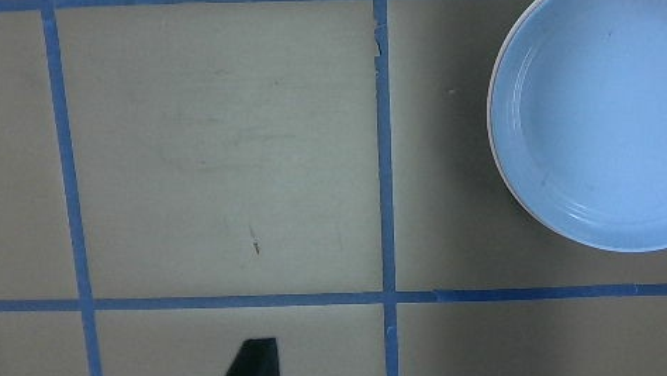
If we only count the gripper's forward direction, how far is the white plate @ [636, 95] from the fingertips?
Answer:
The white plate @ [636, 95]: 0.332 meters.
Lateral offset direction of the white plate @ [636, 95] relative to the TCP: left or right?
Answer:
I'm going with right.
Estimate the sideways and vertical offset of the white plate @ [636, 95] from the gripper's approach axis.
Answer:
Go 0.144 meters right and 0.035 meters up.
